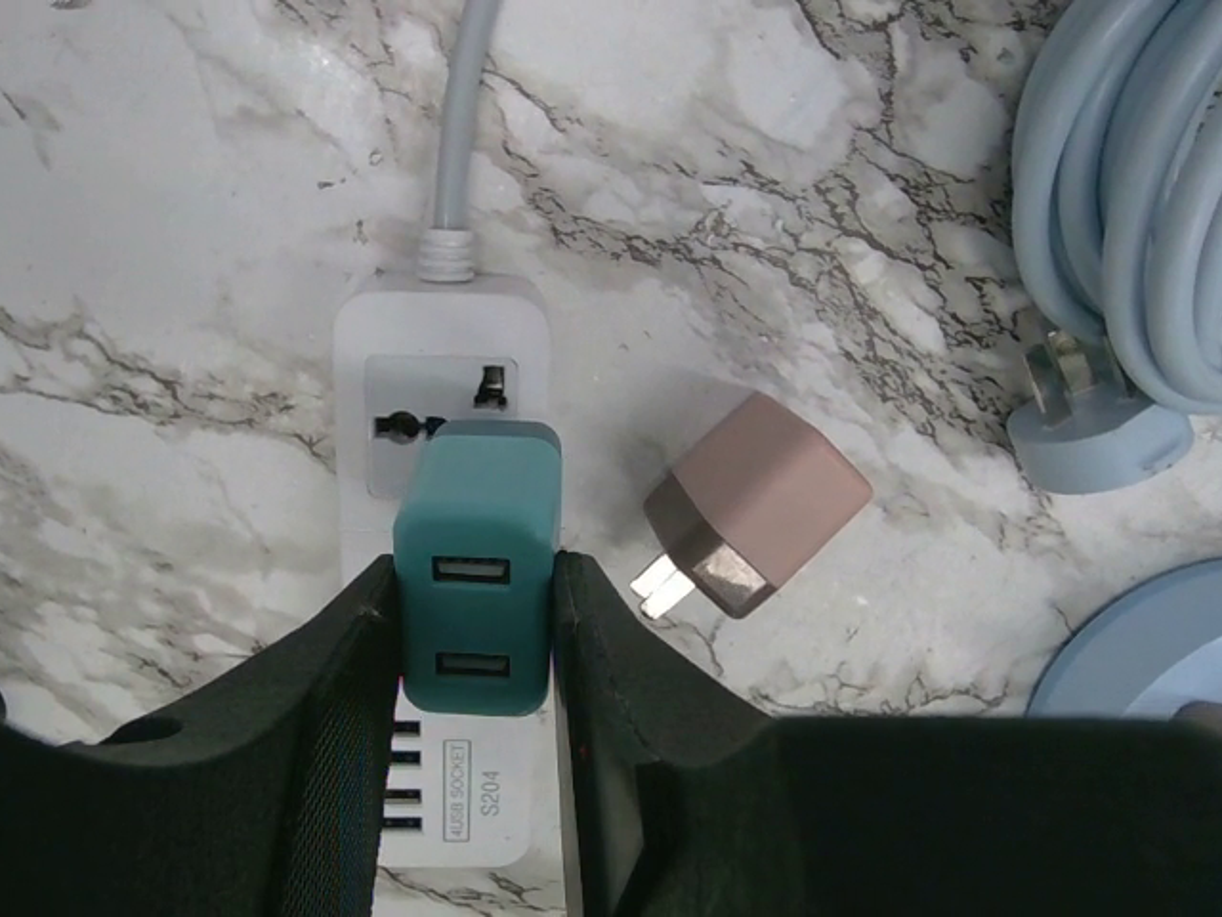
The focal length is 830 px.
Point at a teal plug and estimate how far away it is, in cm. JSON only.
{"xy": [480, 511], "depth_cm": 13.0}
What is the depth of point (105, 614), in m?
0.236
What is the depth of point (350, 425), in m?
0.191
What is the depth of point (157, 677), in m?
0.243
